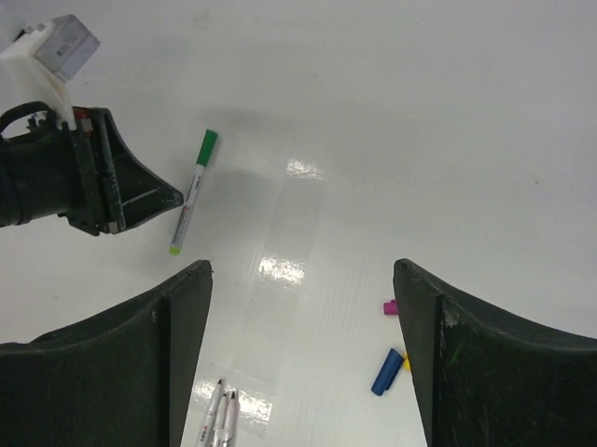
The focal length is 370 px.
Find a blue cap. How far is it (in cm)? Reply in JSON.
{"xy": [395, 360], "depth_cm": 31.5}
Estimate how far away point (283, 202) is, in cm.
37.3
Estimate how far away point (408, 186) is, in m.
0.343
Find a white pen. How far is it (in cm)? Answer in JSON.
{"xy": [210, 416], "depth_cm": 35.2}
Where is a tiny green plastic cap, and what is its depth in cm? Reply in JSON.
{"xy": [210, 139], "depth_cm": 39.9}
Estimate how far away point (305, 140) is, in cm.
37.8
